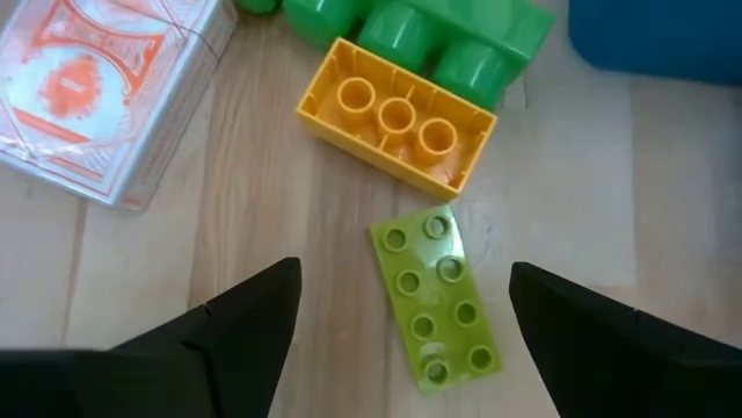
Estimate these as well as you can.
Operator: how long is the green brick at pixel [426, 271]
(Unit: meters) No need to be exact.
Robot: about 0.06 m
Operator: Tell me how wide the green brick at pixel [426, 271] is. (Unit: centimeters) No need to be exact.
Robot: about 3 cm
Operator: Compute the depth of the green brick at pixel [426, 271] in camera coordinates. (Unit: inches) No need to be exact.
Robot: about 5 in
